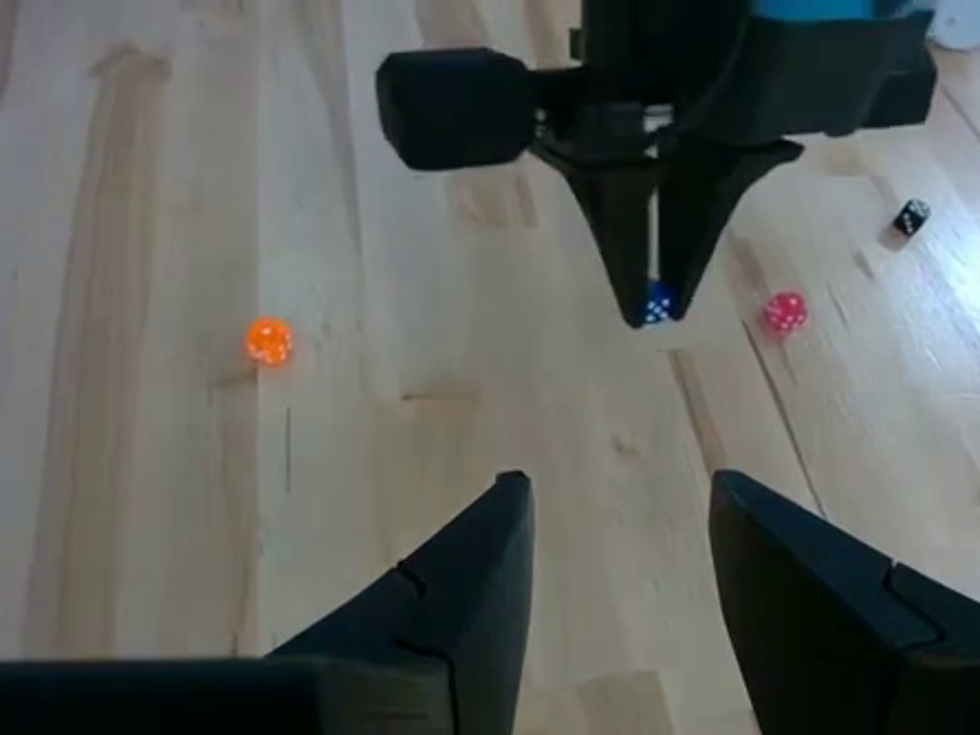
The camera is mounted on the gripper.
Which is closer to the gripper's fingertips, the black die at [908, 218] or the small orange die at [267, 339]? Return JSON.

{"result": "small orange die"}

Say whether the pink die at [787, 313] is left of the gripper. Return JSON.

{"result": false}

